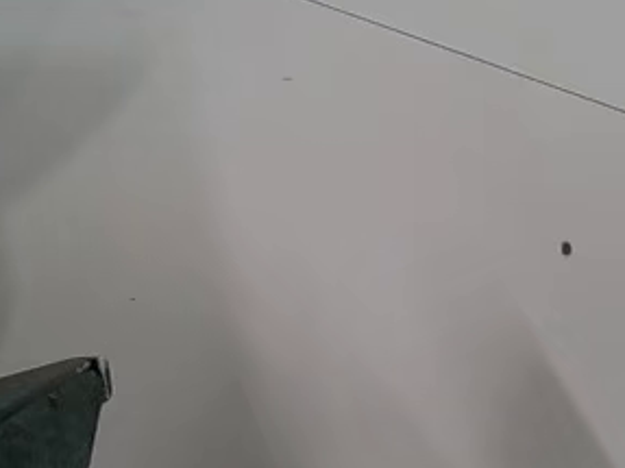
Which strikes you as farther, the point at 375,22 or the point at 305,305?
the point at 375,22

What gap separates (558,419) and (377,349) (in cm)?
3.2

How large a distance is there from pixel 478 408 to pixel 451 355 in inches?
0.47

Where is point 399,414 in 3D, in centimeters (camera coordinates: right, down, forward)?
(1.4, 2.9, 13.4)

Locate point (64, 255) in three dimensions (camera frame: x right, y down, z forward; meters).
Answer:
(-0.045, 0.004, 0.160)

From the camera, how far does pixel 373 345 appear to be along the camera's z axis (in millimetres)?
146

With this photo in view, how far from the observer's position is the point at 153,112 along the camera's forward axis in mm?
195

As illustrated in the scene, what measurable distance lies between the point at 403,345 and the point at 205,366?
34 mm

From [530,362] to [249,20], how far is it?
0.414 ft

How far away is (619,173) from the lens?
0.194 m

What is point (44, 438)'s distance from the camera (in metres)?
0.082

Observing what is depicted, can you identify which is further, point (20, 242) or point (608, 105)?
point (608, 105)

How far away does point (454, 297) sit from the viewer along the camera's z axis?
15.7cm

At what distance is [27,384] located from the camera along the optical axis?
0.086 meters

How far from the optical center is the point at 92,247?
0.160 metres

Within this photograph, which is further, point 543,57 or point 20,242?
point 543,57

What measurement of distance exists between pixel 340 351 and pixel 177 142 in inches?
2.60

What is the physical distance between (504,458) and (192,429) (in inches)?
1.88

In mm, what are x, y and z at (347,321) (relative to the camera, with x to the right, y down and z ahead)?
(6, 15, 151)

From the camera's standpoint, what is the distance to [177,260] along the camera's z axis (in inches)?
6.37

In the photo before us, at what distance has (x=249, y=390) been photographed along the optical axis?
0.137 m
